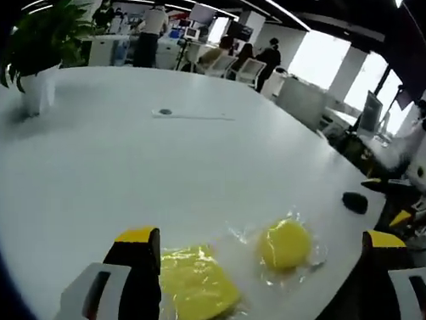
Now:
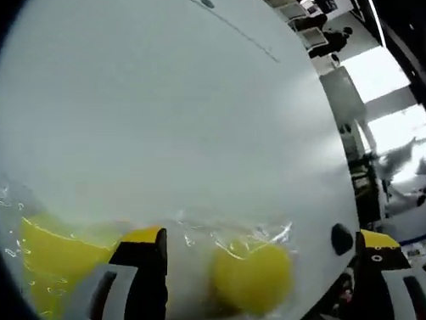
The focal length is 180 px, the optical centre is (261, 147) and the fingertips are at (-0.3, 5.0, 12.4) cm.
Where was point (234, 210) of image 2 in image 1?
[260, 217]
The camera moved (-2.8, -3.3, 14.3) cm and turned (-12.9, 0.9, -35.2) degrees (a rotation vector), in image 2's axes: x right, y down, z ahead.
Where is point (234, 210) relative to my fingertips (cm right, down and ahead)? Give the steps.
Same point in image 1: (260, 217)
Lens distortion: small
Without the rotation = (260, 217) rotated by (12.9, -0.9, 35.2) degrees = (231, 163)
Shift in y = 163 − 210 = -47 px
Pixels from centre = 163 − 147 = 16 px
Depth = (focal length × move down − pixels from centre × move ahead) ÷ shift = (180 × (-3.3) − 16 × 14.3) ÷ (-47) = (-594 − 228.8) ÷ (-47) = -822.8 ÷ (-47) = 17.5 cm
Right of the camera ≈ -2.7 cm
Down from the camera ≈ 6.5 cm
Offset = (right, down, depth) − fingertips = (-2.7, 6.5, 17.5) − (-0.3, 5.0, 12.4) = (-2.4, 1.5, 5.1) cm
Between the fingers? no
